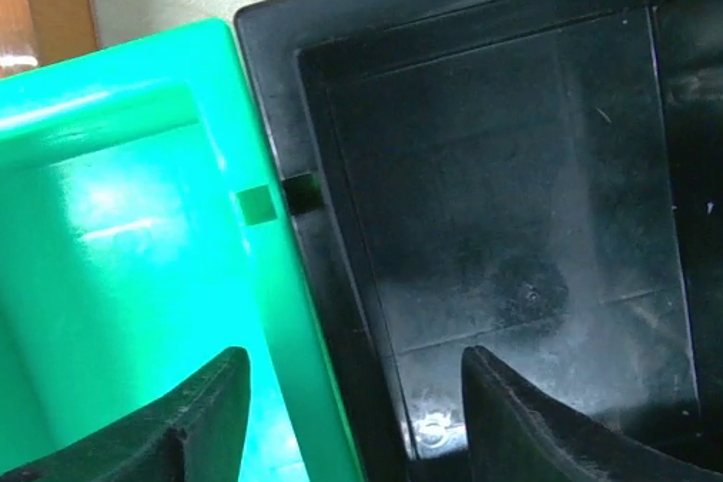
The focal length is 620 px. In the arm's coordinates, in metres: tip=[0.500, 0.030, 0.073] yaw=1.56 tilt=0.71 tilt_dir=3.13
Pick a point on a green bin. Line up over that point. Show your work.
Green bin: pixel (19, 241)
Where the gripper would land: (354, 356)
Gap right in the picture ≈ -0.107 m
Gap up in the picture ≈ 0.022 m
Picture right, in the arm's axes = (cos(yaw), sin(yaw)) = (cos(1.56), sin(1.56)) = (0.011, 1.000)
Picture up, in the arm's axes = (-sin(yaw), cos(yaw)) = (-1.000, 0.011)
Move = gap right * picture right + gap up * picture up = -0.107 * (0.011, 1.000) + 0.022 * (-1.000, 0.011) = (-0.023, -0.107) m
Goal = tip + move = (0.500, 0.030) + (-0.023, -0.107) = (0.477, -0.077) m
Distance to move = sqrt((-0.023)^2 + (-0.107)^2) = 0.109 m
Lined up before the move (within 0.02 m)? 0.109 >= 0.02, so no
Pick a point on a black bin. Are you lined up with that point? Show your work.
Black bin: pixel (586, 123)
Where the gripper would land: (354, 356)
Gap right in the picture ≈ 0.071 m
Gap up in the picture ≈ 0.059 m
Picture right, in the arm's axes = (cos(yaw), sin(yaw)) = (cos(1.56), sin(1.56)) = (0.011, 1.000)
Picture up, in the arm's axes = (-sin(yaw), cos(yaw)) = (-1.000, 0.011)
Move = gap right * picture right + gap up * picture up = 0.071 * (0.011, 1.000) + 0.059 * (-1.000, 0.011) = (-0.058, 0.072) m
Goal = tip + move = (0.500, 0.030) + (-0.058, 0.072) = (0.442, 0.102) m
Distance to move = sqrt((-0.058)^2 + 0.072^2) = 0.092 m
Lined up (within 0.02 m)? 0.092 >= 0.02, so no
